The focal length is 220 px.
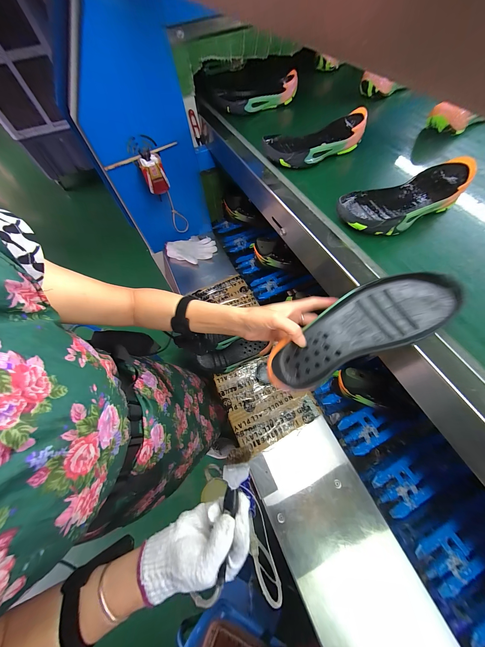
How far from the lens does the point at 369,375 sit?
0.543 m

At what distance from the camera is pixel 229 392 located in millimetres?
637

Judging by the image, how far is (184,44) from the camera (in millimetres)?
529

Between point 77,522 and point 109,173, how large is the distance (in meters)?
0.832

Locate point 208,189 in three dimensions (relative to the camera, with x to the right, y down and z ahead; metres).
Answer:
(-0.132, -0.525, 0.857)

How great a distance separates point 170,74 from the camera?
25.52 inches

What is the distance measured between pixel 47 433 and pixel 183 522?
9.14 inches

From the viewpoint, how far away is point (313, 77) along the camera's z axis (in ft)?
2.460

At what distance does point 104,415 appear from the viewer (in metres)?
0.240

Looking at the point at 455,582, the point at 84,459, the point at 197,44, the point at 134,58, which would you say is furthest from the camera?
the point at 134,58

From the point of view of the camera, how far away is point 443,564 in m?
0.476

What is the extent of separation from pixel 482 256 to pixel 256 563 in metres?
0.610

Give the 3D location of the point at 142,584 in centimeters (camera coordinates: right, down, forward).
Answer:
(-12.2, 31.8, 26.6)

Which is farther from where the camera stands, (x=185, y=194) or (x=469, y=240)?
(x=185, y=194)

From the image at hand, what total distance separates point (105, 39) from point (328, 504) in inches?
53.31

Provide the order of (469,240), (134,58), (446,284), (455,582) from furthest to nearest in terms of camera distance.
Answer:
(134,58), (455,582), (469,240), (446,284)

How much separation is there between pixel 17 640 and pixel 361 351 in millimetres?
529

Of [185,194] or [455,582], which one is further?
[185,194]

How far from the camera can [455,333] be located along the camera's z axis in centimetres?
28.6

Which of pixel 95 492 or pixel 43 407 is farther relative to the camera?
pixel 95 492

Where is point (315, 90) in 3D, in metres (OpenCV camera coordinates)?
(0.268, -0.852, 0.798)

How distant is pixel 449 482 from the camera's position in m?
0.586

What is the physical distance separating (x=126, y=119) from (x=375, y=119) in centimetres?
92.8
